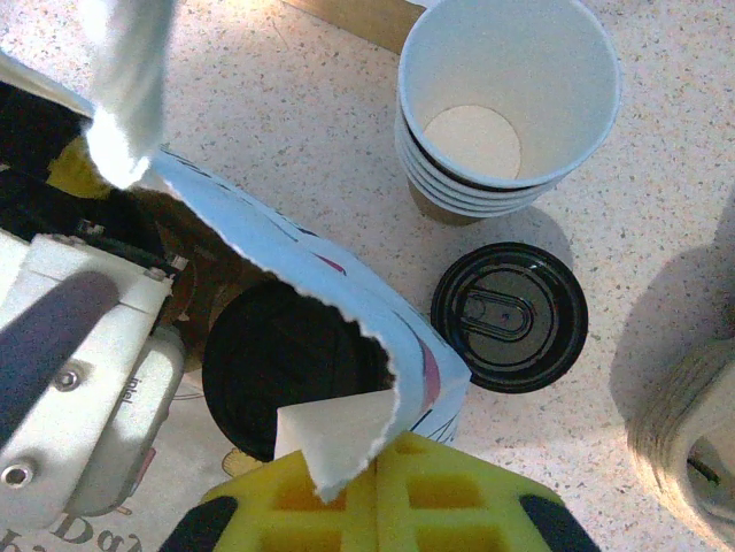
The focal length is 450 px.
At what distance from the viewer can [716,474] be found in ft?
0.853

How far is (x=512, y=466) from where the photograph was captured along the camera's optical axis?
299 mm

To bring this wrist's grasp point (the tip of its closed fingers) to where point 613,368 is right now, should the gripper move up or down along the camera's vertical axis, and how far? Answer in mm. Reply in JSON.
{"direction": "down", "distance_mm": 25}

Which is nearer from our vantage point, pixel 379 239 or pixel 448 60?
pixel 448 60

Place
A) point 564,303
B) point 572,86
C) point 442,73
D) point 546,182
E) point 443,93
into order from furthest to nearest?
1. point 564,303
2. point 443,93
3. point 442,73
4. point 572,86
5. point 546,182

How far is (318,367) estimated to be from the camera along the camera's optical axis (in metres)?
0.200

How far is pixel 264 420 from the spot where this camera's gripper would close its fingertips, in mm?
118

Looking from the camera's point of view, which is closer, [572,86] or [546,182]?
[546,182]

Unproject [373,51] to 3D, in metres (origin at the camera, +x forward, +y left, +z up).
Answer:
(0.330, -0.003, 0.169)

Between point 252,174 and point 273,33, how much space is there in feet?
0.358

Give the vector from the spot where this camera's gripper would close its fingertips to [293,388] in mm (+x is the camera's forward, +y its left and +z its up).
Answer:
(106, 35, -13)

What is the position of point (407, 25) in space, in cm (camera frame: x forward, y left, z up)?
(29.0, -2.5, 16.5)

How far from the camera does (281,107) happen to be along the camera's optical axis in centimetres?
32.8

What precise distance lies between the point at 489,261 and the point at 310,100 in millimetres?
175

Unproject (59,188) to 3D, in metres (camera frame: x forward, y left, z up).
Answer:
(0.145, 0.101, 0.030)

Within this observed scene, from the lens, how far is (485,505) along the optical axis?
0.205 ft

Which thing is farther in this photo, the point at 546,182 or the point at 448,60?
the point at 448,60

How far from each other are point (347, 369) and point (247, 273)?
0.380ft

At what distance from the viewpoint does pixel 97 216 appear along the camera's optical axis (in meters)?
0.174

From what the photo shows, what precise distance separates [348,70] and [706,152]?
0.264 m

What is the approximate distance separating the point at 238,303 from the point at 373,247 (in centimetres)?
12.9

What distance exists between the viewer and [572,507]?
0.970 ft

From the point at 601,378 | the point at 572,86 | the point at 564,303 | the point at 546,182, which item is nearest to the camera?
the point at 546,182

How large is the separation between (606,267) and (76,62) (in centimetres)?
41.7

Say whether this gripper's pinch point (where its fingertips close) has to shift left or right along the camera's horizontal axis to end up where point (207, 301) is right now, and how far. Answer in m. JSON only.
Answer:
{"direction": "left", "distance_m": 0.103}

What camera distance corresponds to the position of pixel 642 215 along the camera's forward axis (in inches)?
12.35

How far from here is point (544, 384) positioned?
0.855 ft
